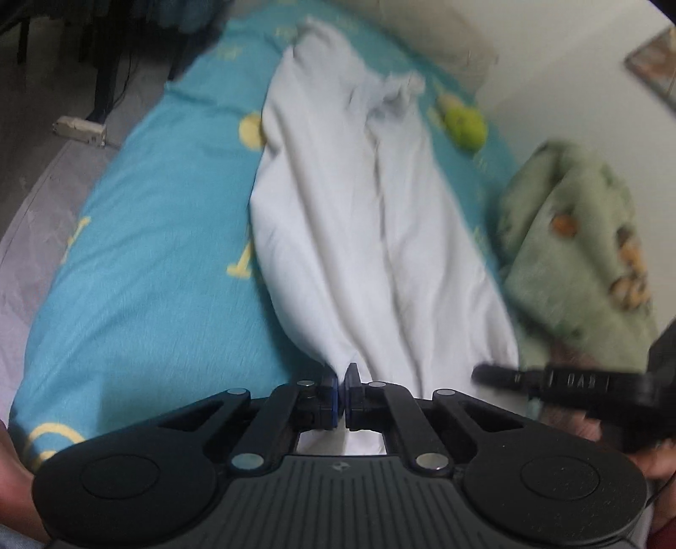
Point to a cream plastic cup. I can't find the cream plastic cup in this picture.
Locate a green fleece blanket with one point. (x=583, y=237)
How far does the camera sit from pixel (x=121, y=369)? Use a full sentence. In camera coordinates, pixel (x=121, y=369) has a depth of 0.150 m.
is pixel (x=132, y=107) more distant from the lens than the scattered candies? I'd need a view that shows the scattered candies, and this one doesn't.
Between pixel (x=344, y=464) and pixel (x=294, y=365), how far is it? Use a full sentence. Measured point to point, pixel (x=294, y=365) and pixel (x=344, y=464) are 0.160 m apart.
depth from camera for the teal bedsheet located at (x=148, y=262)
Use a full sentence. Judging by eye, the teal bedsheet located at (x=148, y=262) is 0.184 m from the camera.
